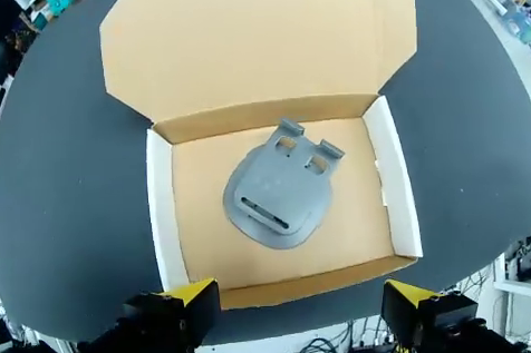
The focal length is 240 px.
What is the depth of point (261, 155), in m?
0.181
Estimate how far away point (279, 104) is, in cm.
17.5
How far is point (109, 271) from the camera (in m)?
0.170
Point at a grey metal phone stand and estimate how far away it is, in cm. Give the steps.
Pixel: (278, 193)
Endpoints: (251, 239), (311, 140)
Apparent size = √((311 − 251)² + (239 − 140)²) = 116 px
True size ≈ 9.3 cm
Depth = focal length × true size / apparent size = 240 × 9.3 / 116 = 19.2 cm
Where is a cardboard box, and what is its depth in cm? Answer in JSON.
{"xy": [394, 195], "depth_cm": 18.5}
